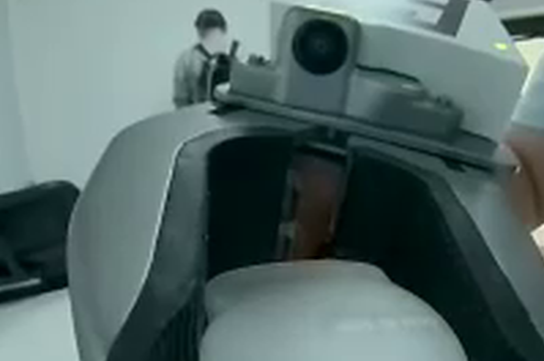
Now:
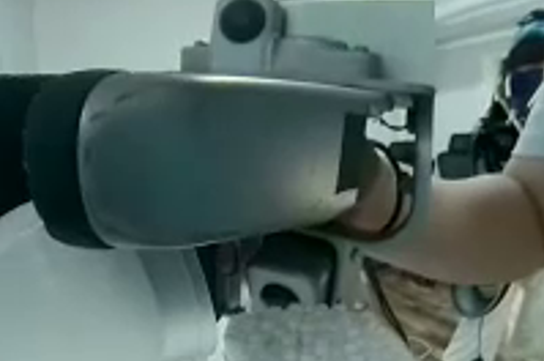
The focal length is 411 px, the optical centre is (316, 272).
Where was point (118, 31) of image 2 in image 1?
[94, 0]
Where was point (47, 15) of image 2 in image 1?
out of view
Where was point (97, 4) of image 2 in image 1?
out of view
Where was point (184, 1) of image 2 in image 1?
out of view
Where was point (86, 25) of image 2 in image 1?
out of view
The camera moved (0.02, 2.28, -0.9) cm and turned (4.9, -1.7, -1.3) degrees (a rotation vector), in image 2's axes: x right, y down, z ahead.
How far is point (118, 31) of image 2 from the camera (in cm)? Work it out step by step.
In image 1: (94, 0)
Lens distortion: too large to triangulate
Depth ≈ 255.9 cm
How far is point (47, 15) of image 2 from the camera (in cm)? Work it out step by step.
In image 1: out of view, so can't triangulate
Depth ≈ 227.8 cm
